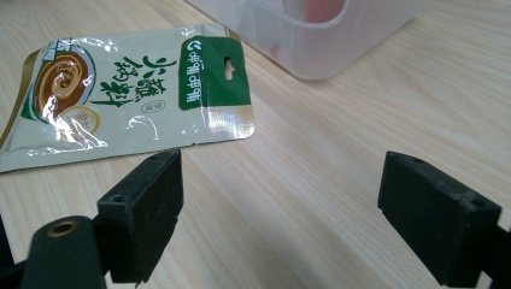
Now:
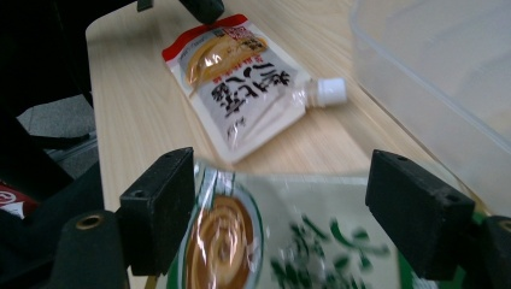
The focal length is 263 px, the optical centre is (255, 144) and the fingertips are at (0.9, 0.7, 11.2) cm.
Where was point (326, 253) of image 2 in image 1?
[139, 73]
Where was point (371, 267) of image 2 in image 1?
[165, 71]
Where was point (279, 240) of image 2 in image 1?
[107, 72]
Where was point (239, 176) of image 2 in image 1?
[75, 39]
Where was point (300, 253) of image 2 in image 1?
[122, 76]
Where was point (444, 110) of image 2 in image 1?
out of view
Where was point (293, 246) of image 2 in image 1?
[117, 73]
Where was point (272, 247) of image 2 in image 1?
[102, 76]
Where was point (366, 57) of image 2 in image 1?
out of view
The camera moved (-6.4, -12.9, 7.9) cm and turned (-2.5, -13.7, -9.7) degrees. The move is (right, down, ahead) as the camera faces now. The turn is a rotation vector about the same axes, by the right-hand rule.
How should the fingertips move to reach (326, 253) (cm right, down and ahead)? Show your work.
In image 1: (139, 73)
Lens distortion: small
Corrected for the turn = (139, 73) rotated by (2.5, 13.7, 9.7) degrees = (220, 53)
Parallax in y = 53 - 253 = -200 px
Pixels from centre = 53 - 144 = -91 px
Depth = (focal length · move down - pixels from centre · move ahead) / parallax = (263 · (-12.9) - (-91) · 7.9) / (-200) = (-3392.7 - (-718.9)) / (-200) = -2673.8 / (-200) = 13.4 cm
Right of the camera = (x - centre x) · depth / focal length = (326 - 255) · 13.4 / 263 = 3.6 cm
Down from the camera = (y - centre y) · depth / focal length = (253 - 144) · 13.4 / 263 = 5.6 cm
From the fingertips = (right, down, depth) - fingertips = (3.6, 5.6, 13.4) - (0.9, 0.7, 11.2) = (2.7, 4.9, 2.2) cm
Between the fingers? no
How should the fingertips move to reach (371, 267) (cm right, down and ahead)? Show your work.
In image 1: (165, 71)
Lens distortion: small
Corrected for the turn = (165, 71) rotated by (2.5, 13.7, 9.7) degrees = (244, 54)
Parallax in y = 54 - 267 = -213 px
Pixels from centre = 54 - 144 = -90 px
Depth = (focal length · move down - pixels from centre · move ahead) / parallax = (263 · (-12.9) - (-90) · 7.9) / (-213) = (-3392.7 - (-711)) / (-213) = -2681.7 / (-213) = 12.6 cm
Right of the camera = (x - centre x) · depth / focal length = (371 - 255) · 12.6 / 263 = 5.6 cm
Down from the camera = (y - centre y) · depth / focal length = (267 - 144) · 12.6 / 263 = 5.9 cm
From the fingertips = (right, down, depth) - fingertips = (5.6, 5.9, 12.6) - (0.9, 0.7, 11.2) = (4.7, 5.2, 1.4) cm
Between the fingers? no
